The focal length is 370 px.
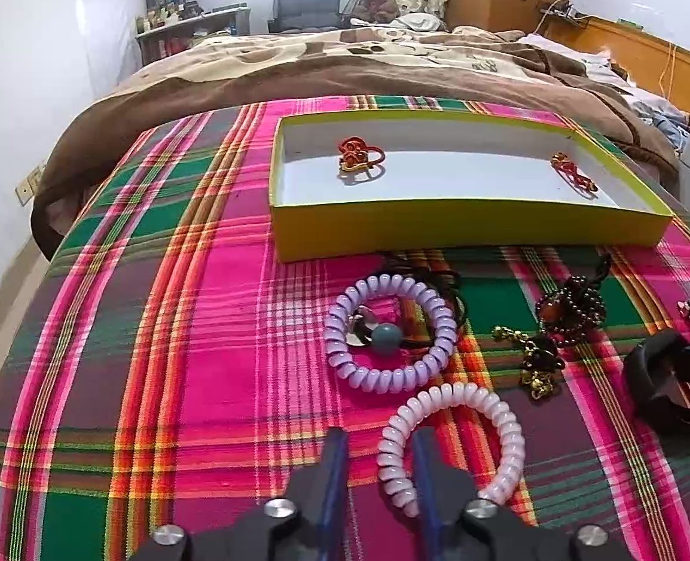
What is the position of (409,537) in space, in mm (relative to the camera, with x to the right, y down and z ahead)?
(19, 82, 95)

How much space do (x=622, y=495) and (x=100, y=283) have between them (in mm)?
288

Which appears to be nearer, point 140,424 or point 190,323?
point 140,424

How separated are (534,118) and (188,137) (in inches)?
16.36

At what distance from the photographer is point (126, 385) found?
0.459 feet

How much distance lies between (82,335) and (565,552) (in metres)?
0.222

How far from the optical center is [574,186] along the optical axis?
0.265 m

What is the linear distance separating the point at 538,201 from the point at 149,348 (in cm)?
21.0

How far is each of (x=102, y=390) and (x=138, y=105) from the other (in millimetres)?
746

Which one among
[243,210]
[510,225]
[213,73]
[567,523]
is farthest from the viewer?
[213,73]

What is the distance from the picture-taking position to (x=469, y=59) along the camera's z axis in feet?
3.274

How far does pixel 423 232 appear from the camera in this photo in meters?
0.186

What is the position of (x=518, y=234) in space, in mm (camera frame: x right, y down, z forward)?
(98, -29, 194)

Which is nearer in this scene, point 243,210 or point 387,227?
point 387,227

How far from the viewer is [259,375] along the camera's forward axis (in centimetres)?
14.4

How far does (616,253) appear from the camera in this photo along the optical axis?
0.666 feet

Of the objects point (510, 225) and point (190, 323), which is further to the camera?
point (510, 225)

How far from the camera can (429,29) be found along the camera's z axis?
211.8cm

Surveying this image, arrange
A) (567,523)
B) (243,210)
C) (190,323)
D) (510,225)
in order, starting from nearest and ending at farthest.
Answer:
(567,523) → (190,323) → (510,225) → (243,210)

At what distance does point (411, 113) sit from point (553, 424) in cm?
26.1

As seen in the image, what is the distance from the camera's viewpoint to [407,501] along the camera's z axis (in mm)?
102

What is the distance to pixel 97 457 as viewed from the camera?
114mm

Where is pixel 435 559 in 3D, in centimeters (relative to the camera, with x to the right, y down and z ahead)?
(1.8, 5.6, 5.7)
